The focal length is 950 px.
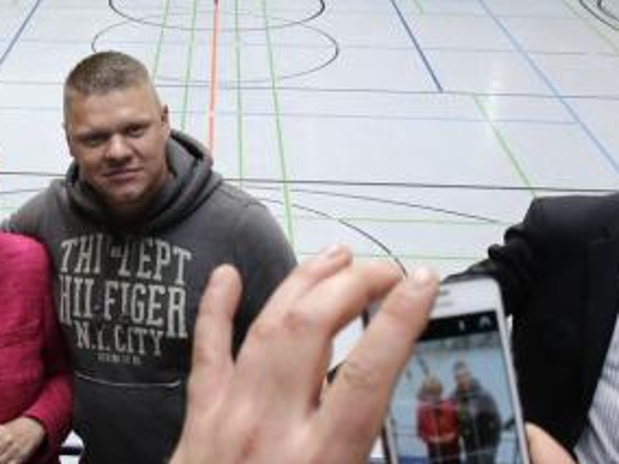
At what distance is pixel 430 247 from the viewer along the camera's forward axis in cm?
912

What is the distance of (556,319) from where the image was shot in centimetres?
330

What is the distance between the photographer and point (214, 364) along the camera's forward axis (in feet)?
3.28

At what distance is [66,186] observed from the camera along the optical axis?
10.4 ft

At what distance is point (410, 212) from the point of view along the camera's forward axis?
9.79 m

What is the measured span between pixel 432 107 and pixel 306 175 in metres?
3.02

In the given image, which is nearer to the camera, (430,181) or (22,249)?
(22,249)

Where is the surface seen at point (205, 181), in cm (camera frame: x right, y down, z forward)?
(-35, -17, 319)

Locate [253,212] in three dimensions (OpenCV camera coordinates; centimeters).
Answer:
(-19, -6, 313)

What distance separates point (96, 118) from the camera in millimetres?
3126

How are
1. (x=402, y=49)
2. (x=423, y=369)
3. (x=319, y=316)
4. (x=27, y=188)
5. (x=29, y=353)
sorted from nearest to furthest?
(x=319, y=316) → (x=423, y=369) → (x=29, y=353) → (x=27, y=188) → (x=402, y=49)

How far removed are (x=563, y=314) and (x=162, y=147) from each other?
1.48 m

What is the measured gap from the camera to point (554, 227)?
331cm

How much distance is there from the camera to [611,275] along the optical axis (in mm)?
3260

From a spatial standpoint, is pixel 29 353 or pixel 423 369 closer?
pixel 423 369

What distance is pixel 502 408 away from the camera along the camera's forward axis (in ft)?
5.04

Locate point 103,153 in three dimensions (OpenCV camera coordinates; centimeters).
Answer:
(-67, -26, 305)

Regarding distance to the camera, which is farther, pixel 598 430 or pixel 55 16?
pixel 55 16

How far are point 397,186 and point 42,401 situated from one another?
25.5ft

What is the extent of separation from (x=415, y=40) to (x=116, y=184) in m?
12.9

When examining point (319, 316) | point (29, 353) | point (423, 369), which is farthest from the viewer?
point (29, 353)

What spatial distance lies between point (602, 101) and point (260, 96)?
463 centimetres

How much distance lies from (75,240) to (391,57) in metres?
11.9
